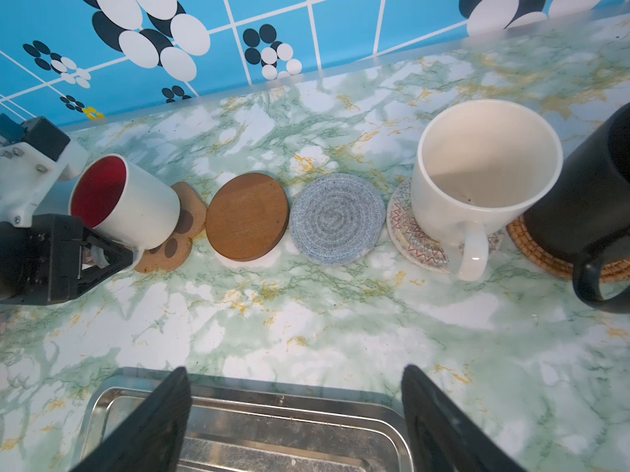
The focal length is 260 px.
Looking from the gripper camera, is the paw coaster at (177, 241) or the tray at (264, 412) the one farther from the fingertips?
The paw coaster.
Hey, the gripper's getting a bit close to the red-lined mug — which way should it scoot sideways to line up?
Left.
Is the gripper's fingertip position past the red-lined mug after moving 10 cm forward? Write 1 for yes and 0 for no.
0
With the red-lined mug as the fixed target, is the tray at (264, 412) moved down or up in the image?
Up.
